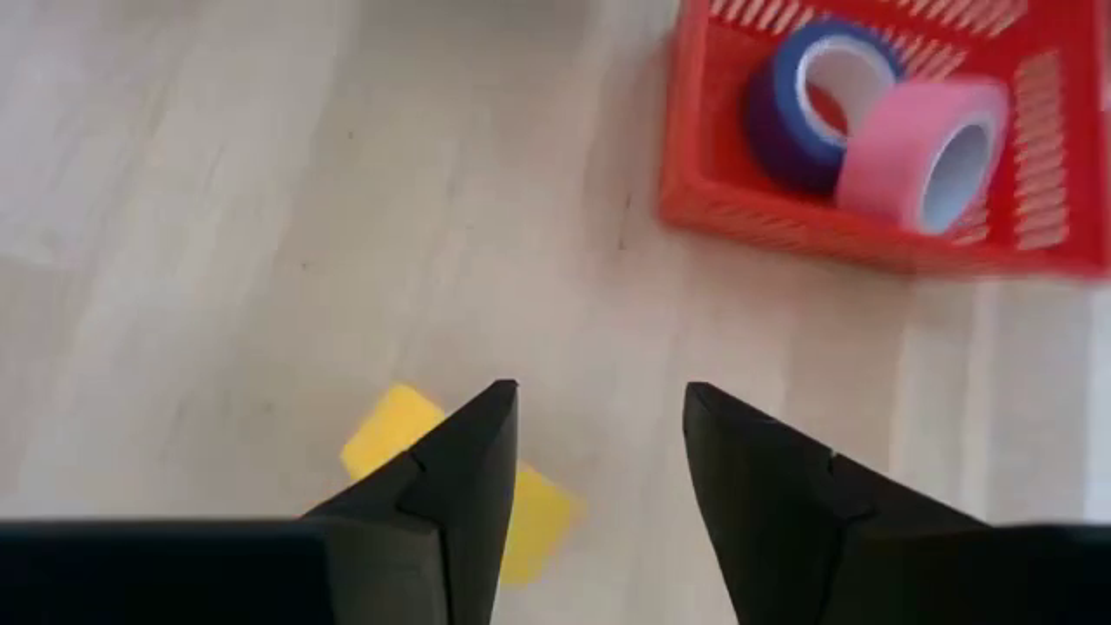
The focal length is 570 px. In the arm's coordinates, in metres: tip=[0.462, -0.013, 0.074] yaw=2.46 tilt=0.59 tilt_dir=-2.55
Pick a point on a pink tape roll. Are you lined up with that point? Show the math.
Pink tape roll: at (927, 139)
Where the gripper would land: (538, 415)
Gap right in the image: about 0.119 m
Gap up in the image: about 0.087 m
Image right, in the arm's axes = (cos(yaw), sin(yaw)) = (cos(2.46), sin(2.46)) = (-0.777, 0.630)
Image up, in the arm's axes = (-sin(yaw), cos(yaw)) = (-0.630, -0.777)
Move = gap right * image right + gap up * image up = 0.119 * (-0.777, 0.630) + 0.087 * (-0.630, -0.777) = (-0.147, 0.007) m
Goal = tip + move = (0.462, -0.013) + (-0.147, 0.007) = (0.315, -0.006) m
Distance to move = sqrt((-0.147)^2 + 0.007^2) = 0.147 m
Lined up (within 0.02 m)? 0.147 >= 0.02, so no
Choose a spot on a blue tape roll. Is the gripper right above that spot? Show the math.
Blue tape roll: at (835, 58)
Where the gripper would land: (538, 415)
Gap right in the image: about 0.108 m
Gap up in the image: about 0.132 m
Image right, in the arm's axes = (cos(yaw), sin(yaw)) = (cos(2.46), sin(2.46)) = (-0.777, 0.630)
Image up, in the arm's axes = (-sin(yaw), cos(yaw)) = (-0.630, -0.777)
Move = gap right * image right + gap up * image up = 0.108 * (-0.777, 0.630) + 0.132 * (-0.630, -0.777) = (-0.167, -0.035) m
Goal = tip + move = (0.462, -0.013) + (-0.167, -0.035) = (0.295, -0.048) m
Distance to move = sqrt((-0.167)^2 + (-0.035)^2) = 0.171 m
Lined up (within 0.02 m)? 0.171 >= 0.02, so no
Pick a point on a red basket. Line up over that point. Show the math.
Red basket: at (1028, 42)
Where the gripper would land: (538, 415)
Gap right in the image: about 0.180 m
Gap up in the image: about 0.138 m
Image right, in the arm's axes = (cos(yaw), sin(yaw)) = (cos(2.46), sin(2.46)) = (-0.777, 0.630)
Image up, in the arm's axes = (-sin(yaw), cos(yaw)) = (-0.630, -0.777)
Move = gap right * image right + gap up * image up = 0.180 * (-0.777, 0.630) + 0.138 * (-0.630, -0.777) = (-0.227, 0.006) m
Goal = tip + move = (0.462, -0.013) + (-0.227, 0.006) = (0.235, -0.007) m
Distance to move = sqrt((-0.227)^2 + 0.006^2) = 0.227 m
Lined up before the move (within 0.02 m)? 0.227 >= 0.02, so no
